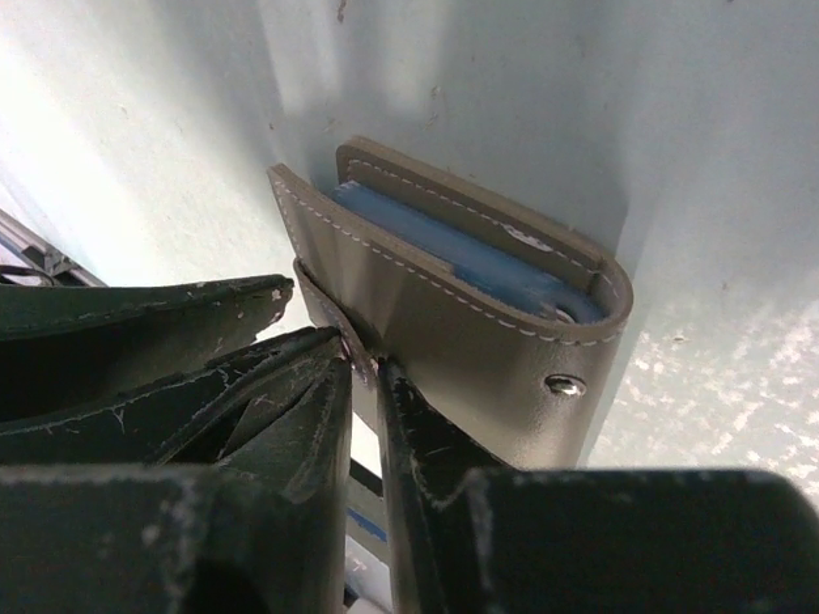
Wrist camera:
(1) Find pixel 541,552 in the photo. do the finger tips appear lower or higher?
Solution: Higher.
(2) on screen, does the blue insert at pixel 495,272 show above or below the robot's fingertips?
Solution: Above.
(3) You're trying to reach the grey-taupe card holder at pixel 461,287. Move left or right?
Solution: Right.
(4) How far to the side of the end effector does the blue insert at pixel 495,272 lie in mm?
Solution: Right 24 mm.
